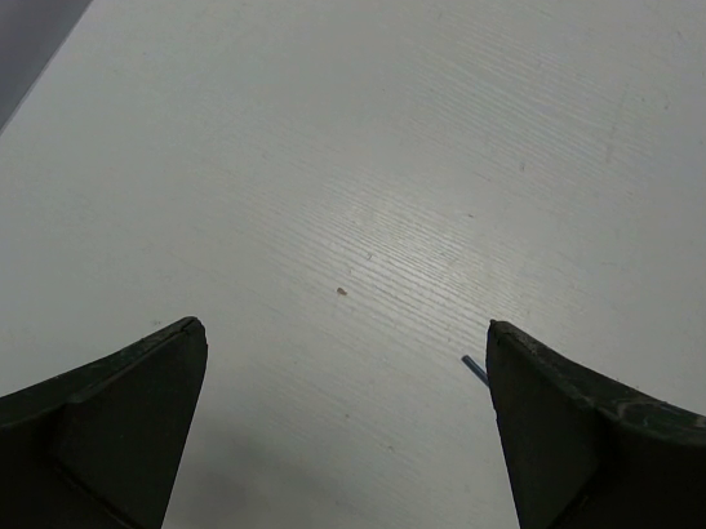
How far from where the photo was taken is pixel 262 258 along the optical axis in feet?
1.098

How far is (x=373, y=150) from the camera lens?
0.350 metres

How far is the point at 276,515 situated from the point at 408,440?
93mm

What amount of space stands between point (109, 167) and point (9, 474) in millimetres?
311

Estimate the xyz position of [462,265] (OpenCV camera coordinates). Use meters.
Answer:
(0.074, 0.001, 0.339)

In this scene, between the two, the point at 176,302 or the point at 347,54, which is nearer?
the point at 176,302

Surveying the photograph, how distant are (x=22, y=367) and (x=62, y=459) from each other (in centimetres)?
29.0

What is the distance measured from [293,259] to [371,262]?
5.1cm

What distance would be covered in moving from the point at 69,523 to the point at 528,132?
350 millimetres

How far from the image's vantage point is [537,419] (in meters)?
0.103

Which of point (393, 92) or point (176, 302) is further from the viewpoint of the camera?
point (393, 92)

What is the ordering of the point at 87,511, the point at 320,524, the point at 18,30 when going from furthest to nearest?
the point at 18,30
the point at 320,524
the point at 87,511

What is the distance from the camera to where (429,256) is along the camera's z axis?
33.9 cm

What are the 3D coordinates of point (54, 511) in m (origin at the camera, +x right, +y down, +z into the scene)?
(-0.046, 0.039, 0.078)

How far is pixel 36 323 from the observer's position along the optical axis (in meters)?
0.323

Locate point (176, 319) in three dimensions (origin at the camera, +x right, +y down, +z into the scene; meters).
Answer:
(-0.113, 0.035, 0.326)

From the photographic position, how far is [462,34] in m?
0.367

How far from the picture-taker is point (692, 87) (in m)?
0.367

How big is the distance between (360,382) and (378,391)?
0.51 inches

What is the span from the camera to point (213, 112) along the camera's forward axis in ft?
1.150

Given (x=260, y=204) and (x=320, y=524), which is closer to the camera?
(x=320, y=524)

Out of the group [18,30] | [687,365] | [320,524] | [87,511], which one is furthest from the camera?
[18,30]

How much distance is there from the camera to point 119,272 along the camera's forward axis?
330 millimetres
